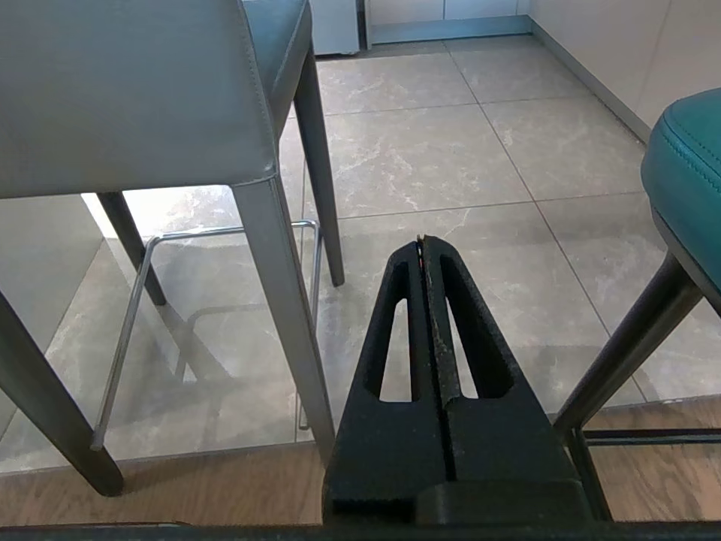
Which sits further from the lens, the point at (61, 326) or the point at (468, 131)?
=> The point at (468, 131)
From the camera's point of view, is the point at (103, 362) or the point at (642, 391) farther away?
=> The point at (103, 362)
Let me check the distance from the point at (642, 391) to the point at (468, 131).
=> About 96.7 cm
